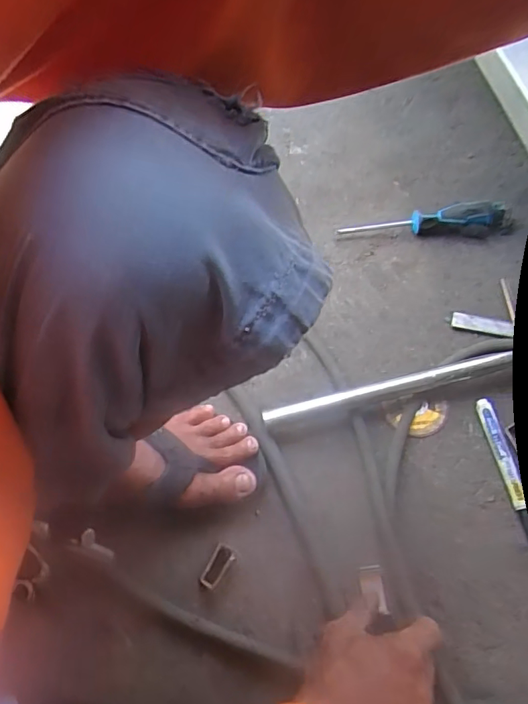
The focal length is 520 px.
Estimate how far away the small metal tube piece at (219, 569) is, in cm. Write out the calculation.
Edges: (230, 547), (202, 588)
Physical size across the line of sight ≈ 4.6 cm
Size in the image = √((230 - 202)² + (588 - 547)²) = 50 px
Distance = focal length × physical size / size in the image = 520 × 4.6 / 50 = 47.8 cm
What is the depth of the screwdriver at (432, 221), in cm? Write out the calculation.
Edges: (337, 229), (507, 214)
Physical size across the line of sight ≈ 21.1 cm
Size in the image = √((507 - 337)² + (229 - 214)²) = 171 px
Distance = focal length × physical size / size in the image = 520 × 21.1 / 171 = 64.2 cm
